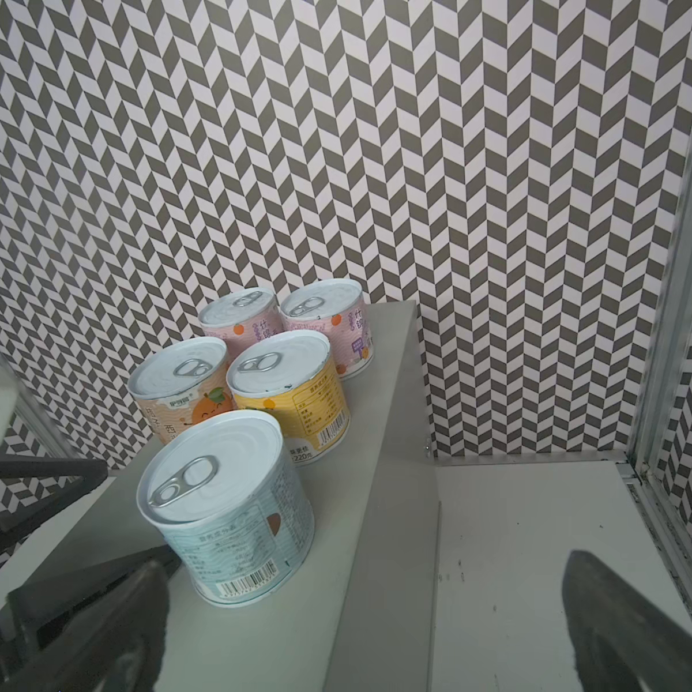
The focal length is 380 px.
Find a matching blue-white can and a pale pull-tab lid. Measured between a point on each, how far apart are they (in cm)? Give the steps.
Matching blue-white can: at (222, 500), depth ≈ 17.4 cm
Pale pull-tab lid: at (176, 486), depth ≈ 18.9 cm
Gap across the image ≈ 2.8 cm
Depth gap = 18.9 - 17.4 = 1.5 cm
Distance = sqrt(gap across the image^2 + depth gap^2) = sqrt(2.8^2 + 1.5^2) = 3.2 cm
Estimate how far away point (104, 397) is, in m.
0.810
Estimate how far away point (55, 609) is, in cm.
16.0
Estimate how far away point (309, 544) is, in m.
0.216
